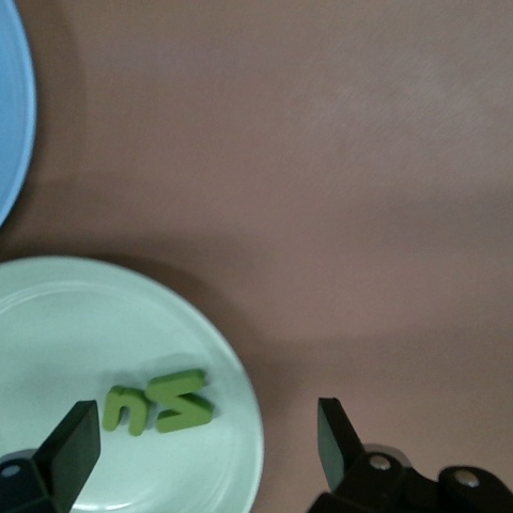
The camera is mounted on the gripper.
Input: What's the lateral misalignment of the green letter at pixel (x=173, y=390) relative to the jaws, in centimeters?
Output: left by 2.2
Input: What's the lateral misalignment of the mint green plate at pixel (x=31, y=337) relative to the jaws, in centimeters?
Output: left by 10.0
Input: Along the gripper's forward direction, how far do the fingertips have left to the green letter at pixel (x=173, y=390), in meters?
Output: 0.053
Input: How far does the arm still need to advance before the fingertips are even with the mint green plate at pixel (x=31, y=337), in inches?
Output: 2.4
